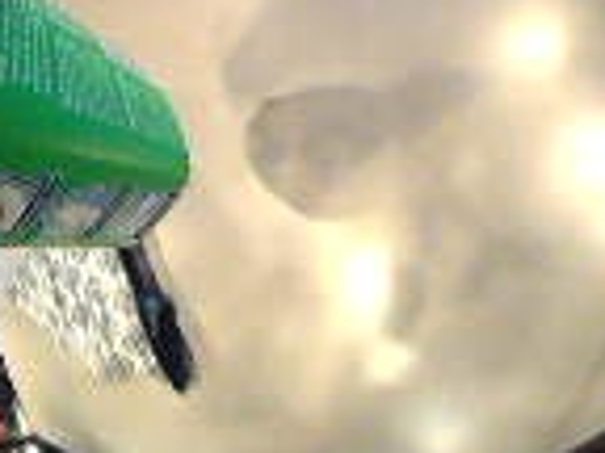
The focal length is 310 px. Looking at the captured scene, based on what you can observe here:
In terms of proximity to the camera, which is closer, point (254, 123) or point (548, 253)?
point (548, 253)

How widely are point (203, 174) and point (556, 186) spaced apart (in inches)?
11.49

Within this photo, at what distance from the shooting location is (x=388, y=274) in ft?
0.806

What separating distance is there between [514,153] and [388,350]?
0.171 m

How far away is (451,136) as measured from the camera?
0.216 metres

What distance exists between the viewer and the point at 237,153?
278mm

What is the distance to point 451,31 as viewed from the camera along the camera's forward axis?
0.201 meters

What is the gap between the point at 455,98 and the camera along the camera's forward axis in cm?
21.0

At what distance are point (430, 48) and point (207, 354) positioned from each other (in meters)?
0.339

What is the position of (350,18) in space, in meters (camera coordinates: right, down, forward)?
(0.045, -0.170, 0.226)

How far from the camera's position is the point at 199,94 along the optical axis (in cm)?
28.6

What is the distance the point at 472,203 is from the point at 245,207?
180 mm

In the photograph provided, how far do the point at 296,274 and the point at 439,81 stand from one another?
0.617 feet

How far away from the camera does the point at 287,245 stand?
10.66 inches

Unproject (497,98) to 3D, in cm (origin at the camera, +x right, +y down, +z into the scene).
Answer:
(14.6, -8.0, 19.9)

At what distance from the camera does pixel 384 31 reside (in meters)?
0.218

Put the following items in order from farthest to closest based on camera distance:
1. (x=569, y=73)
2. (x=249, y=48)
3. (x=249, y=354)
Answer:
(x=249, y=354) > (x=249, y=48) > (x=569, y=73)

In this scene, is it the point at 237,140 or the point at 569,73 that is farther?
the point at 237,140

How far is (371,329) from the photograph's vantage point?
0.256 metres

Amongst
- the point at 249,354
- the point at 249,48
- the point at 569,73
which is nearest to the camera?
the point at 569,73

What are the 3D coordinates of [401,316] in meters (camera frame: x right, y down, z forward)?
(0.072, 0.071, 0.247)

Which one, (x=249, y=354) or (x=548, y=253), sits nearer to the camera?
(x=548, y=253)

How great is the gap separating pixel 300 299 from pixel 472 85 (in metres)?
0.213
